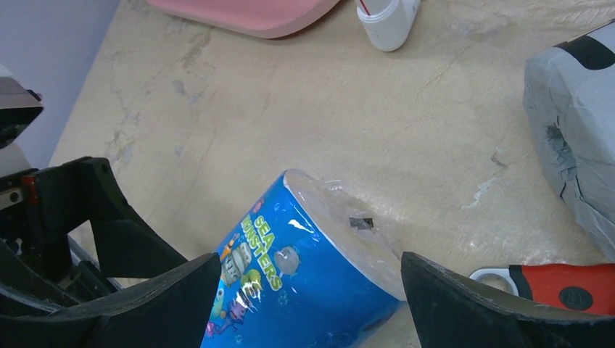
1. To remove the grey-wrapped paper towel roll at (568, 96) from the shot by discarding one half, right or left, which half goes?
Right.
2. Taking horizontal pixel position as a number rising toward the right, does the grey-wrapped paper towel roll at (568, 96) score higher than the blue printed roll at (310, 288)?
Yes.
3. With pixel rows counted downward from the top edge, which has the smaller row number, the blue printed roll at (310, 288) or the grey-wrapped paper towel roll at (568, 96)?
The grey-wrapped paper towel roll.
